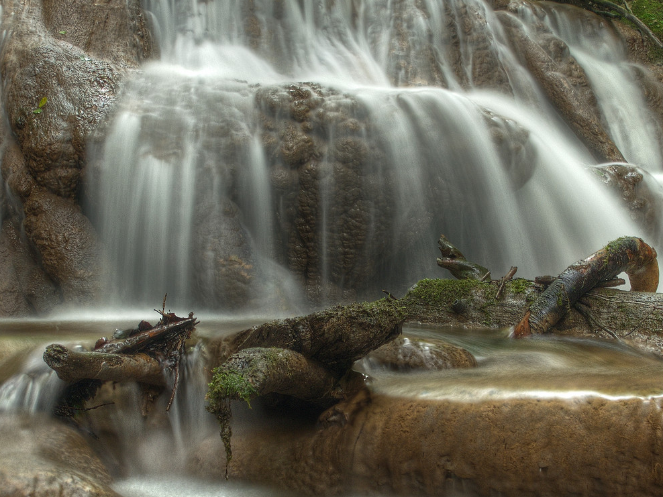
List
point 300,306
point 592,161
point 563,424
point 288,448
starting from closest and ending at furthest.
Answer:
point 563,424, point 288,448, point 300,306, point 592,161

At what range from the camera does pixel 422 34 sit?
9469 mm

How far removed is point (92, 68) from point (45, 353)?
457 cm

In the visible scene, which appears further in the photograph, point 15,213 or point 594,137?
point 594,137

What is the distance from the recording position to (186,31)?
28.8 feet

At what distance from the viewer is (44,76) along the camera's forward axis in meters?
6.68

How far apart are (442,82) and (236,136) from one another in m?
3.78

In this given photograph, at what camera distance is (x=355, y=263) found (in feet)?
20.9

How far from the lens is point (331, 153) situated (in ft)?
20.8

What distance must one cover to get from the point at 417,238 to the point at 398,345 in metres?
2.86

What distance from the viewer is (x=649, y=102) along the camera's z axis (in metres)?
9.14

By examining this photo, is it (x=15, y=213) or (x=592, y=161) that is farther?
(x=592, y=161)

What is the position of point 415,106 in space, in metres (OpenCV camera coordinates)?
(0.87, -1.45, 6.79)

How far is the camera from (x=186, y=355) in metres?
3.66

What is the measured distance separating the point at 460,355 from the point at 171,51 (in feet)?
20.6

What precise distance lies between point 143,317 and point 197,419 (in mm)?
2778

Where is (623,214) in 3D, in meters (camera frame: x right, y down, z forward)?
(3.04, -0.35, 6.82)

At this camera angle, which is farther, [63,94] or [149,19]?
[149,19]

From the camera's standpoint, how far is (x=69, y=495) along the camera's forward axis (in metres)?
2.86

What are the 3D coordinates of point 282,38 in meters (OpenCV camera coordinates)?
(-0.67, -2.90, 9.22)

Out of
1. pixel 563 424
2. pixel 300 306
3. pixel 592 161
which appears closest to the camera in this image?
pixel 563 424

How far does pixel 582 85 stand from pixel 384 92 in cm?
367

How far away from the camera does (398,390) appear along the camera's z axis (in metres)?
3.29
